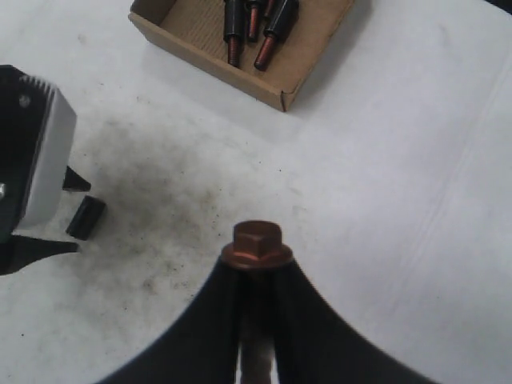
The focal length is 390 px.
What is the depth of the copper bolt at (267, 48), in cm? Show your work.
Actual size ≈ 3.2 cm
Edge pixels: (258, 69), (273, 36)
Apparent size = √((273 − 258)² + (69 − 36)²) = 36 px
Distance = focal length × actual size ÷ apparent size = 390 × 3.2 ÷ 36 = 34.7 cm
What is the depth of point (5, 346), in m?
0.32
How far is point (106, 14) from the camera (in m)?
0.38
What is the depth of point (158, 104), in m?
0.35
